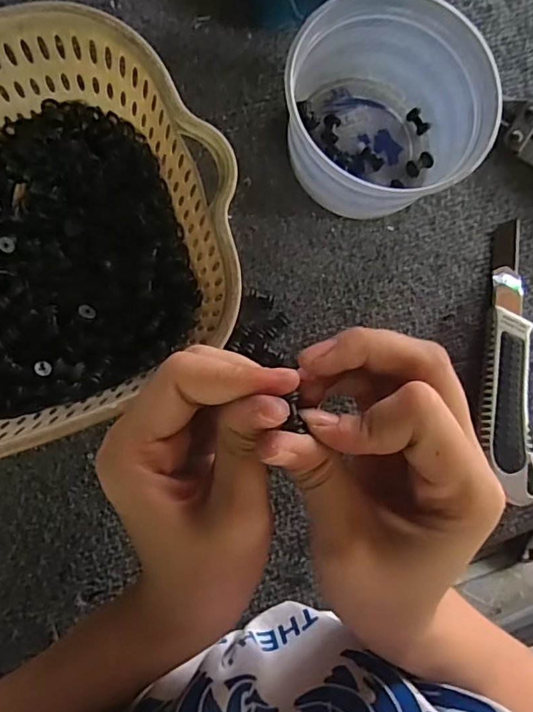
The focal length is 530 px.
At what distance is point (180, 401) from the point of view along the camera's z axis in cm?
18.3

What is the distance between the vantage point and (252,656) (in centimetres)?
26.6

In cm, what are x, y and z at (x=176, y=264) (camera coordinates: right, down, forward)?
(-5.0, -5.1, 29.2)

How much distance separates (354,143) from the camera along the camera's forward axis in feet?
1.140

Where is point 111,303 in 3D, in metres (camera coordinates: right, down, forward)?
(-0.083, -0.028, 0.283)

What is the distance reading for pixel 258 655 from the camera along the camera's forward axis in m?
0.267

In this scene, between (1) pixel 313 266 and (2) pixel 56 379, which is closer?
(2) pixel 56 379

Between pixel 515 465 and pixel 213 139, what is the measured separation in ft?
0.842

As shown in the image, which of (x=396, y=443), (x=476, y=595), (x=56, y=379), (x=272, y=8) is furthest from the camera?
(x=476, y=595)

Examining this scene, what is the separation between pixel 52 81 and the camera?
0.283m

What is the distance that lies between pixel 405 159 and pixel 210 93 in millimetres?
134

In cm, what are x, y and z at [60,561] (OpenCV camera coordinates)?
(-11.9, 11.9, 30.5)

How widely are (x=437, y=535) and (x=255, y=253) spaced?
21.2 centimetres

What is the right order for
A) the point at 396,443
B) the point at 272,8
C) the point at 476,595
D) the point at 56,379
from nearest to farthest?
1. the point at 396,443
2. the point at 56,379
3. the point at 272,8
4. the point at 476,595

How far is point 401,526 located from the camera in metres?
0.181

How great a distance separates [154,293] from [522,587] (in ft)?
4.640

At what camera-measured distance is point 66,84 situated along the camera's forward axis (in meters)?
0.286

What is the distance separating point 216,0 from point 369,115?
124 millimetres

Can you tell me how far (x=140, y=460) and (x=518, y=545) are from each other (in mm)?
1426

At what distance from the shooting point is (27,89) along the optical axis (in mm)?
283

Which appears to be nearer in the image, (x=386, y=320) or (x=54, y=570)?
(x=54, y=570)

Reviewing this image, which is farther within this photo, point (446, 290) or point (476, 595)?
point (476, 595)

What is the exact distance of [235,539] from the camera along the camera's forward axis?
181mm
